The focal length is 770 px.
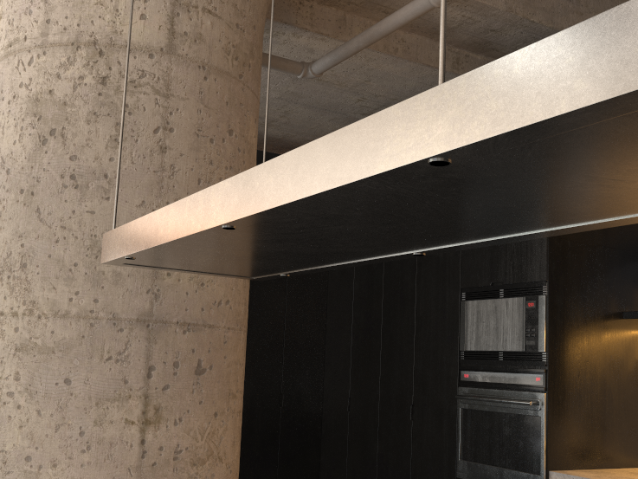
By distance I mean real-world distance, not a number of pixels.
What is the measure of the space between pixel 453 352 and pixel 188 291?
2.41 m

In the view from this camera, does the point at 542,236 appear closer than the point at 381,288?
Yes

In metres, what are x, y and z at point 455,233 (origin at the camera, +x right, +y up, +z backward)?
(0.27, 0.01, -1.52)

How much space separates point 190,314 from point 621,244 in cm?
268

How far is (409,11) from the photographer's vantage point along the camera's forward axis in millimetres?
3333

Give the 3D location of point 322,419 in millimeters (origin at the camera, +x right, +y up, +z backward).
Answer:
(26, -1373, -5813)

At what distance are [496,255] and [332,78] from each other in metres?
1.45

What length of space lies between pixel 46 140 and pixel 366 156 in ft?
6.05

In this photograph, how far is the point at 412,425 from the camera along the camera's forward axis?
4900mm

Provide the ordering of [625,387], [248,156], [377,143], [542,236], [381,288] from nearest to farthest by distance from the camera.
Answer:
[377,143]
[542,236]
[248,156]
[625,387]
[381,288]

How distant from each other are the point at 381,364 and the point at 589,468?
62.1 inches

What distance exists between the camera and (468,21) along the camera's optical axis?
4.23 m

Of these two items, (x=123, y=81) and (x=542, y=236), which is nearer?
(x=542, y=236)

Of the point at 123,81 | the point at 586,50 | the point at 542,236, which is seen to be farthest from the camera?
the point at 123,81

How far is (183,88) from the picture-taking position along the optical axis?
2750 mm

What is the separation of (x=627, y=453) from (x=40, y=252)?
3.36 m

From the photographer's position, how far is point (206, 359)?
2.71 meters

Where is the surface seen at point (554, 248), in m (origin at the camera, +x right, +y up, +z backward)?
(1.26, -0.05, -4.16)

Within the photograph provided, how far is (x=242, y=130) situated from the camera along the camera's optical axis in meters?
2.98

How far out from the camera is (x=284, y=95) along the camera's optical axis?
5030 mm

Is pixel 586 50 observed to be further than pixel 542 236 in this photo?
No

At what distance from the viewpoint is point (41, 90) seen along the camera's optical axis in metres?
2.68

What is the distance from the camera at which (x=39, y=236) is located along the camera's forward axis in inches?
102
